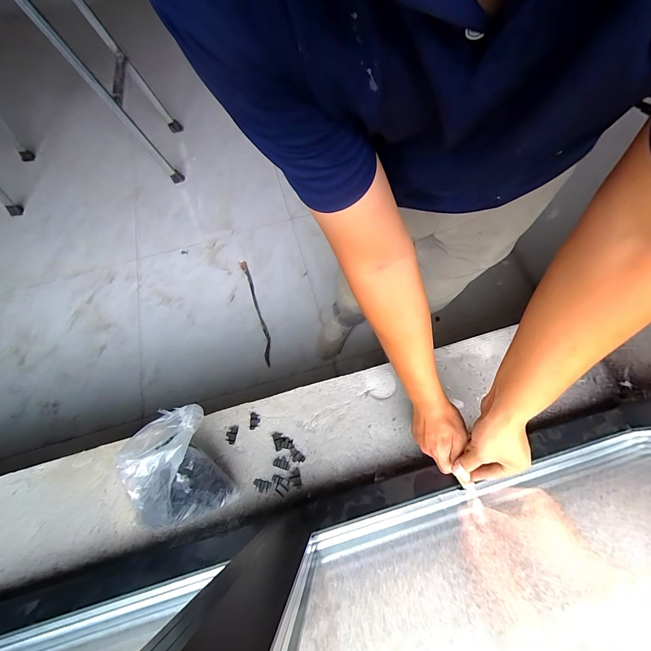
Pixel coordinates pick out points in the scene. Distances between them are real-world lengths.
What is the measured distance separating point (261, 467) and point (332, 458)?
13.4cm

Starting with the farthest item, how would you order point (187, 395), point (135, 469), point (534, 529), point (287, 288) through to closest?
1. point (287, 288)
2. point (187, 395)
3. point (534, 529)
4. point (135, 469)

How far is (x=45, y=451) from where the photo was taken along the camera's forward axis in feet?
3.825

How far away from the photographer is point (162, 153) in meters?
1.619

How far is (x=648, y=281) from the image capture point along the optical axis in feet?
0.823

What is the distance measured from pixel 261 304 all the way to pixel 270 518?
99.0 centimetres

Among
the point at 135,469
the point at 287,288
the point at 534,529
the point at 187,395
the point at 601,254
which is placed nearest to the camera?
the point at 601,254

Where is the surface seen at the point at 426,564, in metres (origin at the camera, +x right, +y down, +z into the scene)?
(0.167, 0.396, 0.494)

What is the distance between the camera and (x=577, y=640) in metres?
1.320

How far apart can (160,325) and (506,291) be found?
5.175 feet

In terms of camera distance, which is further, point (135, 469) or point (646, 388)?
point (646, 388)

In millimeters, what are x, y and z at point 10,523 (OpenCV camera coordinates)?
(-592, 371, 563)

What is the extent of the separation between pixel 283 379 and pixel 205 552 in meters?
0.760

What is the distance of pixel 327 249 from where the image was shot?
1476mm

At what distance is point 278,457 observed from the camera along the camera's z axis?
0.563m

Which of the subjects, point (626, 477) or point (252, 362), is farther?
point (252, 362)

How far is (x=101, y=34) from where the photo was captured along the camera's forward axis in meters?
1.459

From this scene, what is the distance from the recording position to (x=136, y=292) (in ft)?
4.682

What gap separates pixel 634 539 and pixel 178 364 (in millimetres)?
1446

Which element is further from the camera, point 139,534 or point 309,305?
point 309,305

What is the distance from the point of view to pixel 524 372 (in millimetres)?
350

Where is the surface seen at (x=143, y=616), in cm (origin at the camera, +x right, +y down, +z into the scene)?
(-26.1, 41.6, 42.8)

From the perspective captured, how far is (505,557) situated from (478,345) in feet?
1.213
